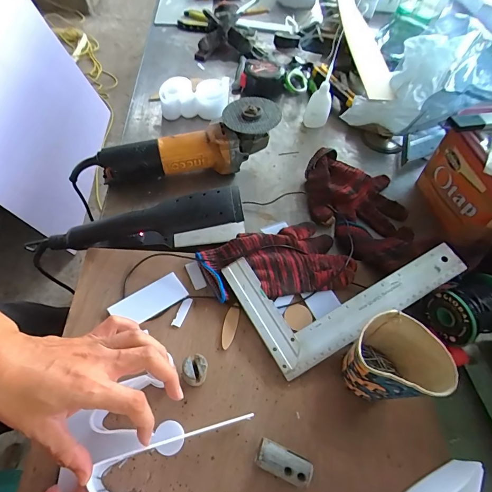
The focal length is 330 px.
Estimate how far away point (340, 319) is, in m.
0.396
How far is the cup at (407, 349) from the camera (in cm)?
33.1
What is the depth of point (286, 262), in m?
0.417
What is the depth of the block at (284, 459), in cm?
31.4
